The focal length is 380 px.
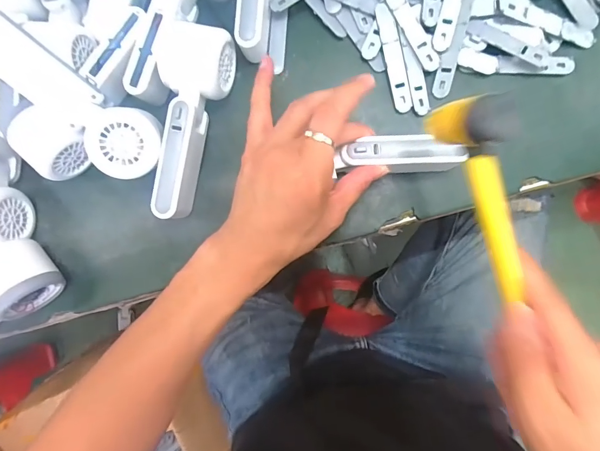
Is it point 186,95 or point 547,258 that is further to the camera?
point 547,258

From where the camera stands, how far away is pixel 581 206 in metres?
1.006

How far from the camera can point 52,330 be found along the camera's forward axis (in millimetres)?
1029

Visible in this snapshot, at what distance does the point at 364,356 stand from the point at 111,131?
37.8cm

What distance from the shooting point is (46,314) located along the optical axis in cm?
37.7

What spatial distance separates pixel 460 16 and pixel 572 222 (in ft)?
3.147

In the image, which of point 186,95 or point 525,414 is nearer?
point 525,414

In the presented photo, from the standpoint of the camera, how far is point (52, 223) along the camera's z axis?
0.366 m

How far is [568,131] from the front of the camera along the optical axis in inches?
13.11

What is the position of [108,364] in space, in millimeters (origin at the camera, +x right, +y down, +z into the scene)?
(-133, 96, 260)

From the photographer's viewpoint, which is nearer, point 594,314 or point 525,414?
point 525,414

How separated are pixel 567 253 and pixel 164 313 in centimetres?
117.2

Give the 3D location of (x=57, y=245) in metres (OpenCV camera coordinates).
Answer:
(-0.235, 0.019, 0.364)

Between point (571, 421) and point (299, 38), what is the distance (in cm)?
35.2

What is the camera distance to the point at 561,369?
21.1 cm

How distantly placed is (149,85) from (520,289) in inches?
12.89

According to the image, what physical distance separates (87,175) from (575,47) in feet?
1.500

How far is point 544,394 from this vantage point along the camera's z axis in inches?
8.30

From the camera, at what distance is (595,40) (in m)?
0.328

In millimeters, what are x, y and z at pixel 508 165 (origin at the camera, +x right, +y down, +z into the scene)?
(187, -54, 337)

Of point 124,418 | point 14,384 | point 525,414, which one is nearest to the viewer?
point 525,414

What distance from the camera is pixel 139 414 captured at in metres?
0.269

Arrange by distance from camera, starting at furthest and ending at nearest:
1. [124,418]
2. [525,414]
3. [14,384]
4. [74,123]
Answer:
[14,384]
[74,123]
[124,418]
[525,414]
